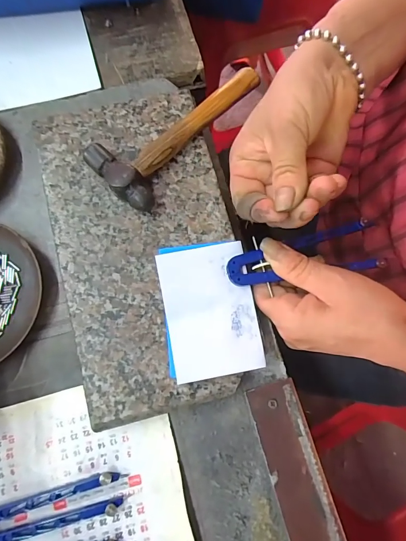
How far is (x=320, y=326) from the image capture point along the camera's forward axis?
216mm

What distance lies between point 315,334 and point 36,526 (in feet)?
0.754

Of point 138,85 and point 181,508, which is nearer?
point 181,508

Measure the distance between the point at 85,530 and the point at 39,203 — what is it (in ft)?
0.820

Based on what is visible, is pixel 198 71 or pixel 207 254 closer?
pixel 207 254

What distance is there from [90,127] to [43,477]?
0.268 metres

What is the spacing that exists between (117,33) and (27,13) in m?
0.089

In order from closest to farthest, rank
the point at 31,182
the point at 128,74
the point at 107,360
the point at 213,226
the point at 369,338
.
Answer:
1. the point at 369,338
2. the point at 107,360
3. the point at 213,226
4. the point at 31,182
5. the point at 128,74

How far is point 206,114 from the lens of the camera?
26.7 cm

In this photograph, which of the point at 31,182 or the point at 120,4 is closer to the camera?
the point at 31,182

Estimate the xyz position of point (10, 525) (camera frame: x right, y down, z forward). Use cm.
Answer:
(-13.2, 17.4, 22.9)

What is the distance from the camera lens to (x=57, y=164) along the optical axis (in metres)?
0.266

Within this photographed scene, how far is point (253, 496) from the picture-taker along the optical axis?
24.0cm

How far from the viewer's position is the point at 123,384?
232 mm

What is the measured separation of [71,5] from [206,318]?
333 mm

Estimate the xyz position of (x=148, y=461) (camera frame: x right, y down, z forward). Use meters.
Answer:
(-0.039, 0.138, 0.243)

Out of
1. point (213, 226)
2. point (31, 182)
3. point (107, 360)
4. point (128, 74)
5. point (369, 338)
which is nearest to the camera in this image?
point (369, 338)

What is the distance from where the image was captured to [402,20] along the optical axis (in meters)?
0.238

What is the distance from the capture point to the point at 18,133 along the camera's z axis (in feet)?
0.982

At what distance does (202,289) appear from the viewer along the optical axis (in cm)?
24.7

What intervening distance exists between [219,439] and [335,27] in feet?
0.995

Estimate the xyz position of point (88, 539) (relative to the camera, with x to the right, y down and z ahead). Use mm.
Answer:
(-79, 185, 230)

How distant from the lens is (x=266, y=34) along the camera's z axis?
59.4 cm
